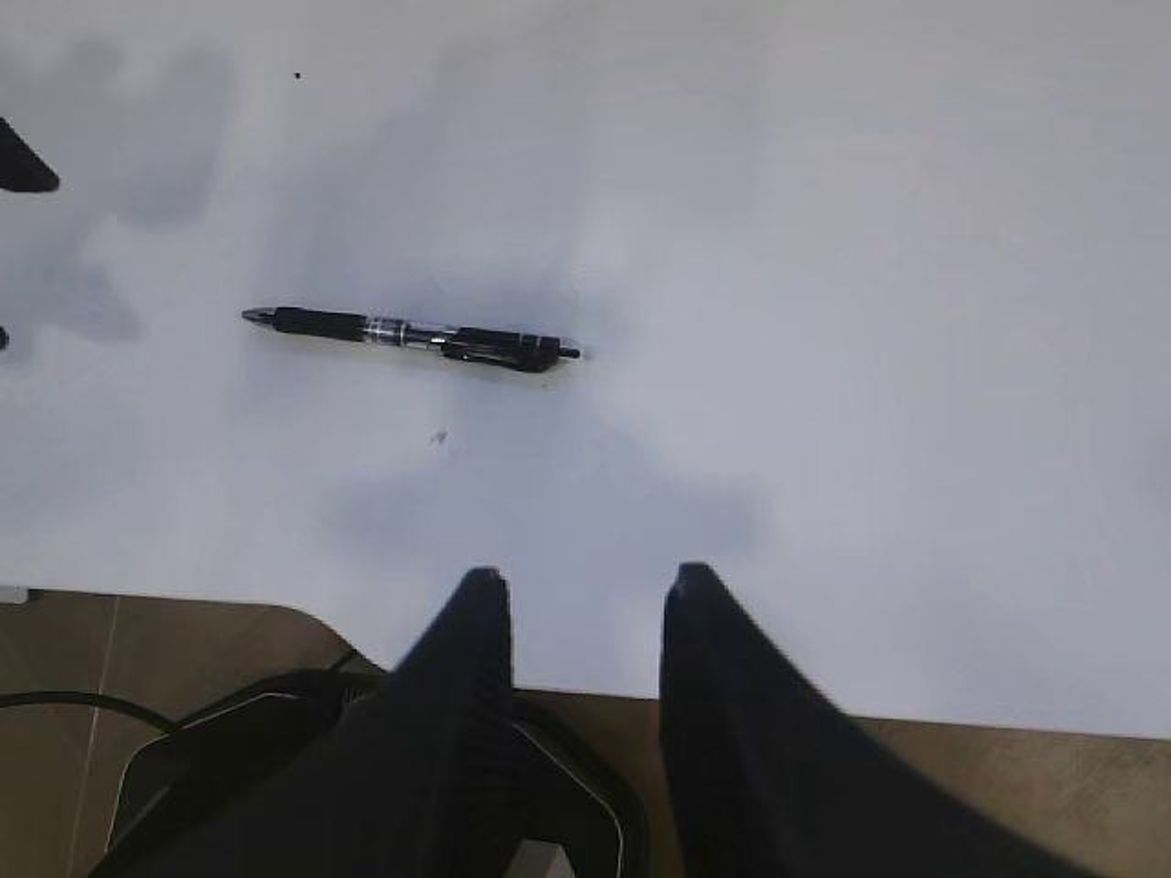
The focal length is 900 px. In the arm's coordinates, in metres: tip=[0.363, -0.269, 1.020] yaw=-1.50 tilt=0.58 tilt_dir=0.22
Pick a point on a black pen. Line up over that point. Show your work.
Black pen: pixel (518, 352)
Spot straight below the gripper: (626, 554)
Offset right in the image ~ -0.044 m
Offset up in the image ~ 0.083 m
Image right, in the arm's axes = (cos(yaw), sin(yaw)) = (cos(-1.50), sin(-1.50)) = (0.071, -0.997)
Image up, in the arm's axes = (-sin(yaw), cos(yaw)) = (0.997, 0.071)
Move = offset right * image right + offset up * image up = -0.044 * (0.071, -0.997) + 0.083 * (0.997, 0.071) = (0.080, 0.050) m
Goal = tip + move = (0.363, -0.269) + (0.080, 0.050) = (0.443, -0.219) m
Length of the move = sqrt(0.080**2 + 0.050**2) = 0.094 m
Lined up before the move (within 0.02 m)? 0.094 >= 0.02, so no
